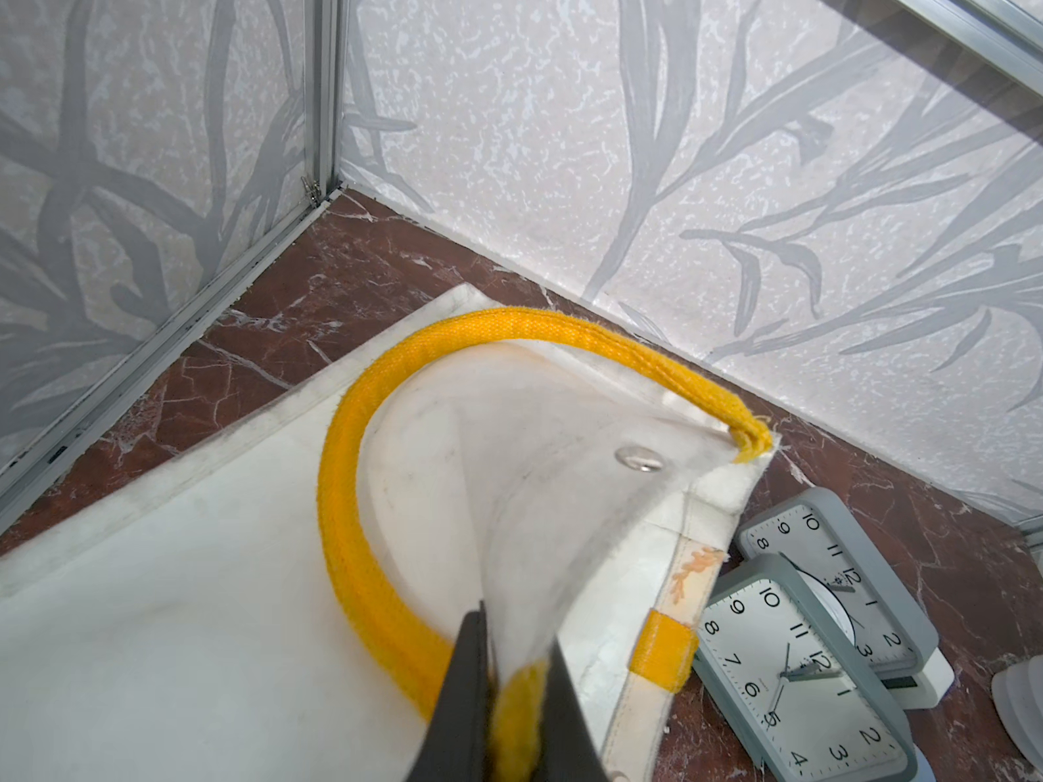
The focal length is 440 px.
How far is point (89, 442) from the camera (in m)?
0.319
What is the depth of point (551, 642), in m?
0.081
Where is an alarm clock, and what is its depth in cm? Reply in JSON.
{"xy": [817, 720], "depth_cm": 33.3}
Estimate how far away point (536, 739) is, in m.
0.068
